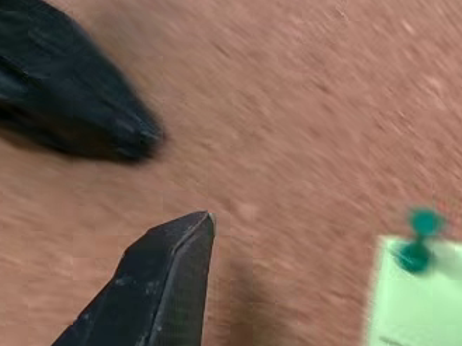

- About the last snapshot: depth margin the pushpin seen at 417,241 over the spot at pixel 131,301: 32 millimeters
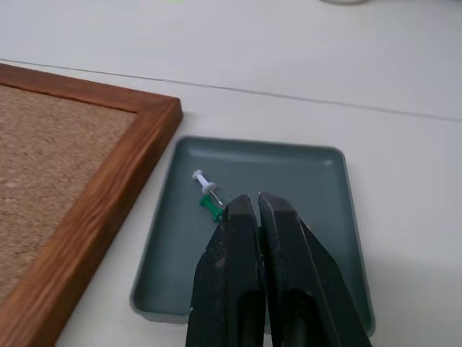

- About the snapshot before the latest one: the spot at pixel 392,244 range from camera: 111 millimeters
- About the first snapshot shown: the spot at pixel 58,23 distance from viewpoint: 143 millimeters
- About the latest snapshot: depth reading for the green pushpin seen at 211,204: 141 millimeters
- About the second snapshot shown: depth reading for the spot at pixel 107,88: 179 millimeters
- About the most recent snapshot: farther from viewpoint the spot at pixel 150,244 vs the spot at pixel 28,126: The spot at pixel 28,126
